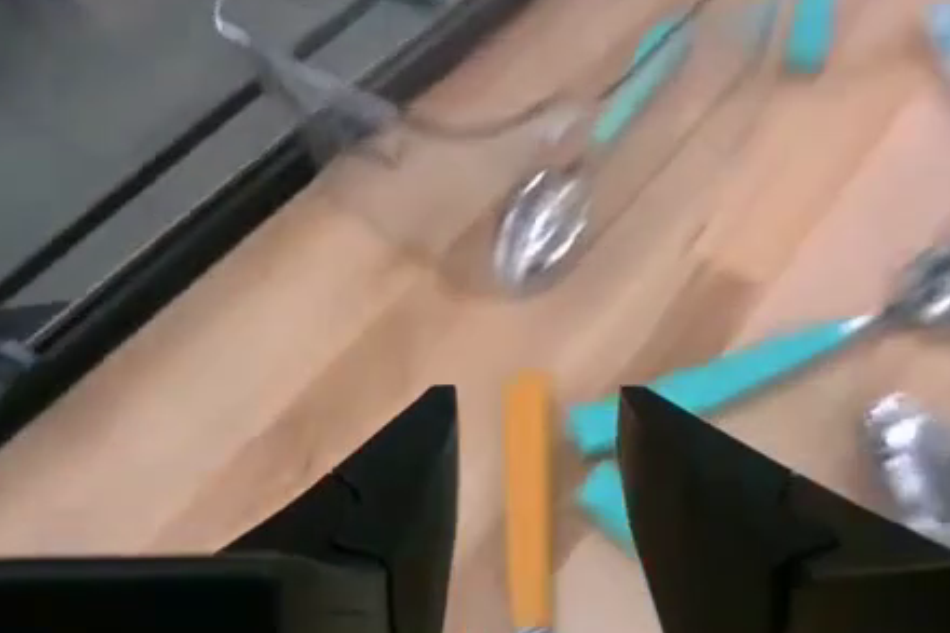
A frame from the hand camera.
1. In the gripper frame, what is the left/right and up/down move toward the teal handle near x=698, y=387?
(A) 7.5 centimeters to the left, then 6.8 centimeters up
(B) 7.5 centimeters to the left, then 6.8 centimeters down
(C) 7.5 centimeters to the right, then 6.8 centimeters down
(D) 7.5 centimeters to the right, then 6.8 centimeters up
(C)
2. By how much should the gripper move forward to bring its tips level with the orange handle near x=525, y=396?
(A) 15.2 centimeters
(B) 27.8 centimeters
(A)
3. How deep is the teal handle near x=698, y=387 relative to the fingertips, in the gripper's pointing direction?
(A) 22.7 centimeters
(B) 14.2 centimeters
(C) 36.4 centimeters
(B)
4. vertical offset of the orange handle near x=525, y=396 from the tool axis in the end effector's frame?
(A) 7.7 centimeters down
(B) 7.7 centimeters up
(A)
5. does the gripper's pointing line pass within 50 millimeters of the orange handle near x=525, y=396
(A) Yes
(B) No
(B)
